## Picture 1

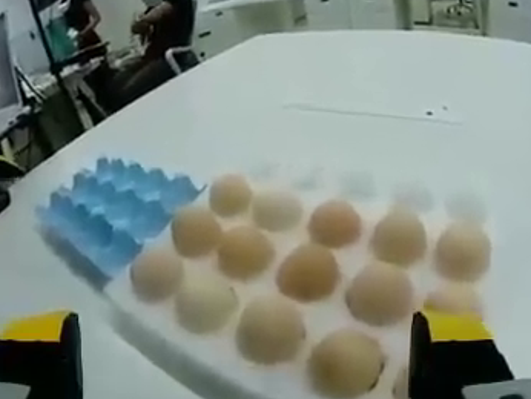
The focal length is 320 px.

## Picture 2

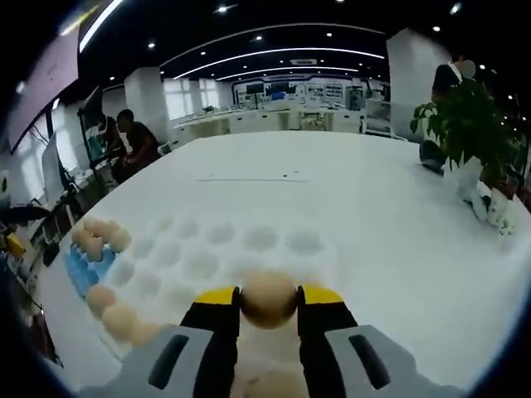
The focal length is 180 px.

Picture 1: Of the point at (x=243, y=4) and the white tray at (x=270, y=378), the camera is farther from the point at (x=243, y=4).
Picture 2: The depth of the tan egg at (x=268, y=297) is 9.1 cm.
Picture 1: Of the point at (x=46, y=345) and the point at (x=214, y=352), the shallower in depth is the point at (x=46, y=345).
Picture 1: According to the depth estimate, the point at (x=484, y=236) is 19.3 cm from the camera.
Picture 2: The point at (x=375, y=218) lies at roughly 24.9 cm from the camera.
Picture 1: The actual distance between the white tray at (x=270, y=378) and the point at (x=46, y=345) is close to 13.7 cm.
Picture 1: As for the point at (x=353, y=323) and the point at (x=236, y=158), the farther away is the point at (x=236, y=158).
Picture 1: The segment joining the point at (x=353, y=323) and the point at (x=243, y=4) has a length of 348.9 cm.
